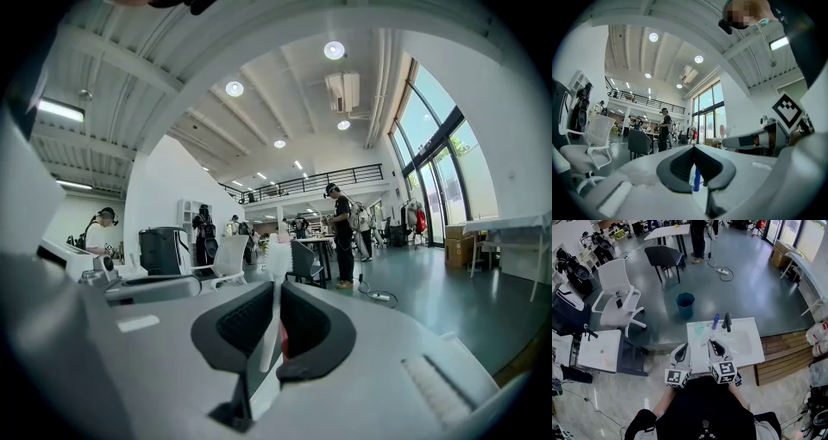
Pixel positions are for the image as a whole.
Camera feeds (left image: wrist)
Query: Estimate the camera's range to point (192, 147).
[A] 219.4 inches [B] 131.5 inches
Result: [A]
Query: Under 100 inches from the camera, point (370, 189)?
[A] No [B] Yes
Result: [A]
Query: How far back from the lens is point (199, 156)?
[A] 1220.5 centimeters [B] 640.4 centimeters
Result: [B]
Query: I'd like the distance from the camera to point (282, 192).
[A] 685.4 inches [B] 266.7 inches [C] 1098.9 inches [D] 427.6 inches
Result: [B]
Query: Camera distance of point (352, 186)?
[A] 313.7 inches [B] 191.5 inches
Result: [B]
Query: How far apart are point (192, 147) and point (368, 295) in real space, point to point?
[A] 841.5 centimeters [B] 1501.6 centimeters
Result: [A]
